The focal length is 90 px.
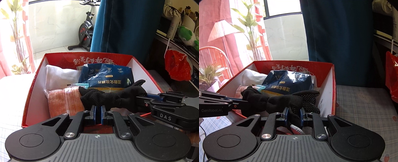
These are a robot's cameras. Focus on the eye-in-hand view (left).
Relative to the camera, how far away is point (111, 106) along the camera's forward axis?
0.167 meters

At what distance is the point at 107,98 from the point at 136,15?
0.363 metres

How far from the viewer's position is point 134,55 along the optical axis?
1.481 ft

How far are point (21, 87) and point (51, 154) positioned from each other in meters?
0.390

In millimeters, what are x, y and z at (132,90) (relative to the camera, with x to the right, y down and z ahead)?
(72, 20, 200)

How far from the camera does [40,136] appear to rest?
0.160ft

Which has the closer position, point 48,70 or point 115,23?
point 48,70

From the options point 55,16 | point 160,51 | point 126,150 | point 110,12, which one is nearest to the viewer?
point 126,150

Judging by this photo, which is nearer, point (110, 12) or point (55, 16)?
point (110, 12)

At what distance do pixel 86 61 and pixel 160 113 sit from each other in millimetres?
256

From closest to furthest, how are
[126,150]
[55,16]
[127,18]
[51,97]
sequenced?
[126,150]
[51,97]
[127,18]
[55,16]

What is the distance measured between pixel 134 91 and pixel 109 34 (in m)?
0.276

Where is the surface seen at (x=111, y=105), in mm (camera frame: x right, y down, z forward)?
(21, 44, 167)

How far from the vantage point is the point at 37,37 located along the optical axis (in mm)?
1360

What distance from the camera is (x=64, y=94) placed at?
0.616 feet

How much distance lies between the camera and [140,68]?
0.292 metres

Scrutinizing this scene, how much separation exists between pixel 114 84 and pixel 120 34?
0.263 metres

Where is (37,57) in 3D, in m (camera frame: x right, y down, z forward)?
(-1.088, -0.420, 1.395)

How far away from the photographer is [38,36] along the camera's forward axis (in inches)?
53.53

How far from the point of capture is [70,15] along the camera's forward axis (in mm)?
1449

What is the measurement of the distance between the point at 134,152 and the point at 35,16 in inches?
76.20

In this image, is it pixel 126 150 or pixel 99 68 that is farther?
pixel 99 68

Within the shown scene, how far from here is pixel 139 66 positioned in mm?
296
